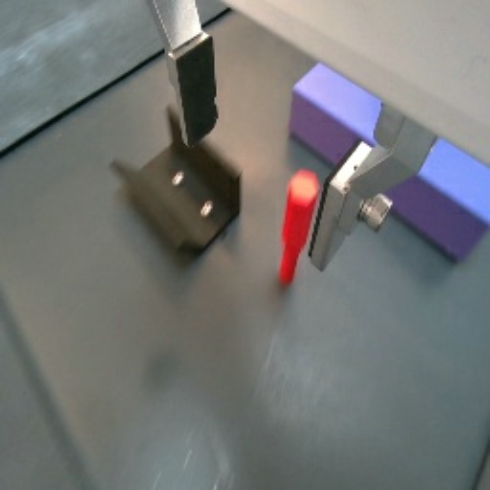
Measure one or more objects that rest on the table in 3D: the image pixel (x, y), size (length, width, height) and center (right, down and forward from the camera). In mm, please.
1. red marker: [303, 190]; [127, 22, 100]; [58, -46, 297] mm
2. black metal bracket: [188, 194]; [119, 88, 42]; [-76, -47, 330] mm

